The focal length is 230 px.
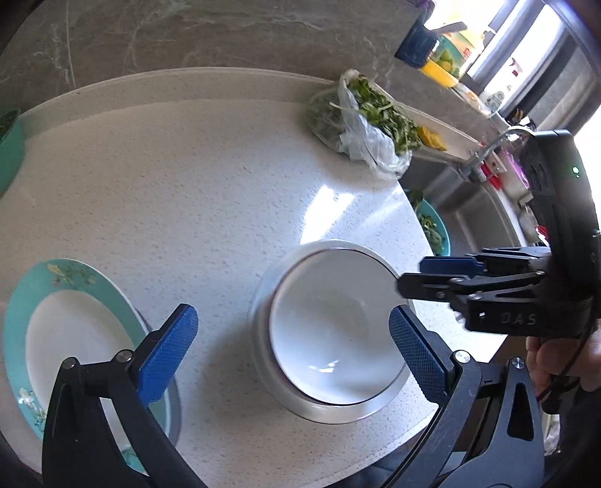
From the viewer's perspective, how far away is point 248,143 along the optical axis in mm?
345

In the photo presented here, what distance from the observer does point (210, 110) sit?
359mm

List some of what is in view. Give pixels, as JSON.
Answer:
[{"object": "teal-rimmed plate", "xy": [71, 338]}, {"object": "white plate", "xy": [262, 300]}]

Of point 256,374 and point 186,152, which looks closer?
point 256,374

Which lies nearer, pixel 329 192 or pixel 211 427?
pixel 211 427

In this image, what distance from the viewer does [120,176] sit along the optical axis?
25.1cm

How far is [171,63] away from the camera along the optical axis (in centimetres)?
28.9

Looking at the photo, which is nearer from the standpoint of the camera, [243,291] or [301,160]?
[243,291]

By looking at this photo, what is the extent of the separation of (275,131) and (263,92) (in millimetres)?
117

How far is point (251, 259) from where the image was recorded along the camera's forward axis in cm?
27.2

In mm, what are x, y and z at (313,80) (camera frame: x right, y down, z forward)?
(41, -346, 404)

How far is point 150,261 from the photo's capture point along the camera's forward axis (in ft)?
0.748

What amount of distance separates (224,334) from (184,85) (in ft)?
1.415

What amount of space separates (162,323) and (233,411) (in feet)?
0.400

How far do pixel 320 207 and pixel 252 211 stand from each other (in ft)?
0.330

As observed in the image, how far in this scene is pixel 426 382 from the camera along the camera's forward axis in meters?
0.070

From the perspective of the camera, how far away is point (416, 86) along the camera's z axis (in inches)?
18.13

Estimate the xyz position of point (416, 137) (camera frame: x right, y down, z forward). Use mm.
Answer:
(256, -221, 399)
